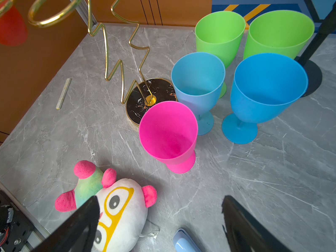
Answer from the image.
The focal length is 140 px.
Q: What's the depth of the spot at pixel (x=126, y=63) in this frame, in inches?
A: 20.4 in
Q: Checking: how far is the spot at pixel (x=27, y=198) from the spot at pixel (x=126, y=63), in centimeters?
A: 49.8 cm
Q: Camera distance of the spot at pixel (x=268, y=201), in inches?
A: 11.1 in
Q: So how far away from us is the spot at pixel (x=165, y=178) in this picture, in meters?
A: 0.334 m
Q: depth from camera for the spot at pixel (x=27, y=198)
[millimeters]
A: 386 mm
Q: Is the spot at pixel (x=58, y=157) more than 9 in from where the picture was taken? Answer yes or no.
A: yes
